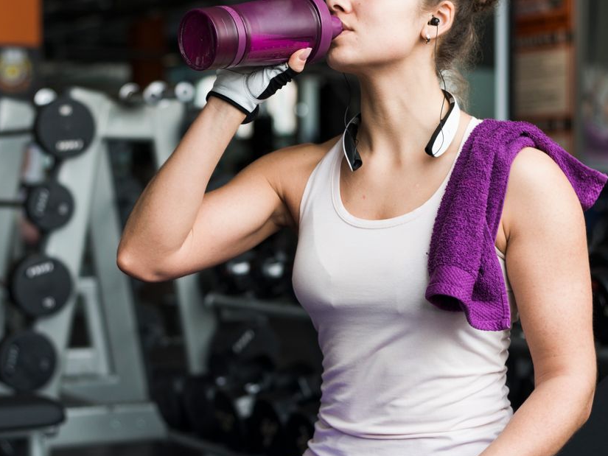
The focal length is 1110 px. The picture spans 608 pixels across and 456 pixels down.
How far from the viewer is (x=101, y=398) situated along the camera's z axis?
3567mm

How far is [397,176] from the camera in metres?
1.22

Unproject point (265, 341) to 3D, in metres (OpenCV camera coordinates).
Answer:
(-0.11, 0.33, 3.25)

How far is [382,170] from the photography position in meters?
1.23

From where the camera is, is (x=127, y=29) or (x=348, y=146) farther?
(x=127, y=29)

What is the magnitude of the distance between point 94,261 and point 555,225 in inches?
97.8

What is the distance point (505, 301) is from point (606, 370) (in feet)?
4.50

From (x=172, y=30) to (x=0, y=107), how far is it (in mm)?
9608

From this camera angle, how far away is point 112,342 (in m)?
3.47

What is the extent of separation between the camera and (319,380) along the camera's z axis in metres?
2.85

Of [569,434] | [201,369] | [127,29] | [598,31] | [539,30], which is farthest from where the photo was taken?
[127,29]

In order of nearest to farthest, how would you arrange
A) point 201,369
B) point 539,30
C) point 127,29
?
point 201,369
point 539,30
point 127,29

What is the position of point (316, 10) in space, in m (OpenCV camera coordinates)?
(0.01, -0.22, 1.11)

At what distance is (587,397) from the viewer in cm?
110

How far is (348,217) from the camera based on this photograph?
1.20 meters

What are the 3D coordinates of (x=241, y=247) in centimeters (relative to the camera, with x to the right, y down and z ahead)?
(-8, 2, 136)

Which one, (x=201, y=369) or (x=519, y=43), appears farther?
(x=519, y=43)

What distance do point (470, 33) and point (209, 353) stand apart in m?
2.14

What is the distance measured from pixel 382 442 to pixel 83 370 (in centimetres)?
328

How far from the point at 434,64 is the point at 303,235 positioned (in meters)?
0.24

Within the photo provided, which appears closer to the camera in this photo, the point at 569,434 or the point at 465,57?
the point at 569,434

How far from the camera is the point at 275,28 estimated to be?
1084mm

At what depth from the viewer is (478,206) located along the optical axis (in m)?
1.11
